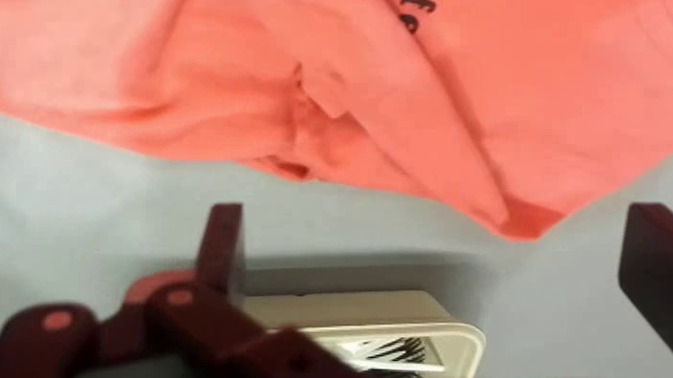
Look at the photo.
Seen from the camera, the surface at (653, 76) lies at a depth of 37 centimetres.
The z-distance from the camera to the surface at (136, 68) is 33 centimetres.
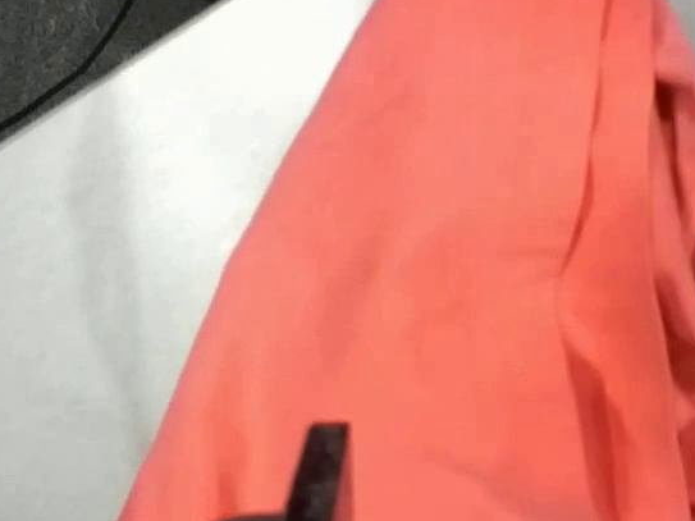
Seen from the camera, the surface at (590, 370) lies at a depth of 26 centimetres.
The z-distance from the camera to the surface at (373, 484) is 28 centimetres.
